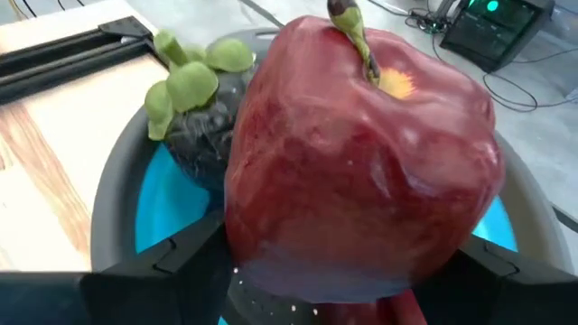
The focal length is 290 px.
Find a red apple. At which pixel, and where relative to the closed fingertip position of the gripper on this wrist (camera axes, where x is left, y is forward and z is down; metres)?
[362, 154], offset (-0.004, -0.051, -0.021)

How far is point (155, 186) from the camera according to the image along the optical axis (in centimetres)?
13.6

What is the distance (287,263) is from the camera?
77mm

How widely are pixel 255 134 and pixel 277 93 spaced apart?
0.012 metres

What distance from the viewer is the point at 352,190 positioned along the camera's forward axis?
6.1cm

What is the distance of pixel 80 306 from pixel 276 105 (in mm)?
49

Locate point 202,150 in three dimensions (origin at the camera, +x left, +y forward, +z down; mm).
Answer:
(34, 115, -6)

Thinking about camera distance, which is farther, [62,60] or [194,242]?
[62,60]

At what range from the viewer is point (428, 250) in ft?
0.221

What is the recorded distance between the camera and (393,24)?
2358 millimetres

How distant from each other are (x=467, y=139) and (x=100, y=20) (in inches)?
24.13

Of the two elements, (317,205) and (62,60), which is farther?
(62,60)

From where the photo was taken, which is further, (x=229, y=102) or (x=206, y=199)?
(x=206, y=199)

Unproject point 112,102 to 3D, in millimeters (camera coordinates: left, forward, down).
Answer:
(252, 413, -89)

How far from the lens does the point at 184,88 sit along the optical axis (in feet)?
0.366

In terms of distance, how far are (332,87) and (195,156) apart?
7.3 centimetres

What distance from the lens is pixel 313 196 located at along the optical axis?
0.064 m

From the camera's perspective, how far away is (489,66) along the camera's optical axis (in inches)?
86.57
